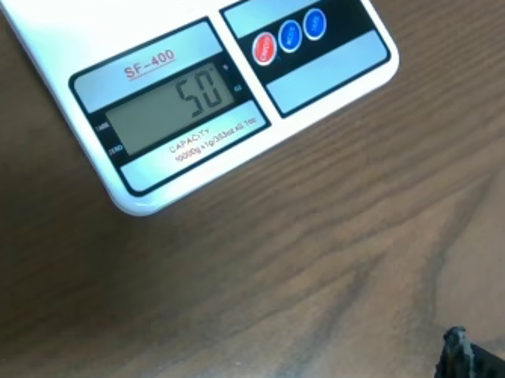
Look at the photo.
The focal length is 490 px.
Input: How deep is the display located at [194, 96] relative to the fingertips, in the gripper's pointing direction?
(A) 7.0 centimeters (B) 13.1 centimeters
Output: (B) 13.1 centimeters
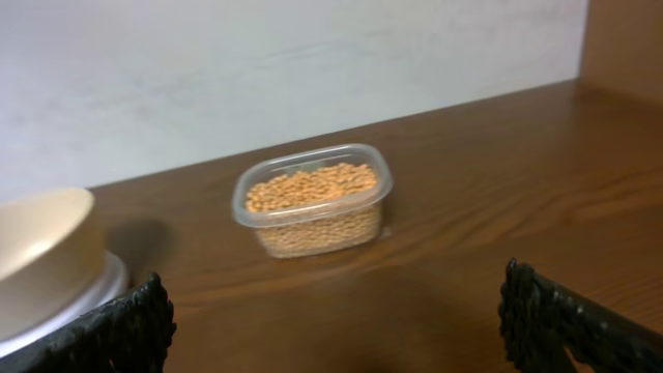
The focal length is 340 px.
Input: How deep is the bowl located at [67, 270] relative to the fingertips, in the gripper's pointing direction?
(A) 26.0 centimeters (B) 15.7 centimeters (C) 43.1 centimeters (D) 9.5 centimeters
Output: (B) 15.7 centimeters
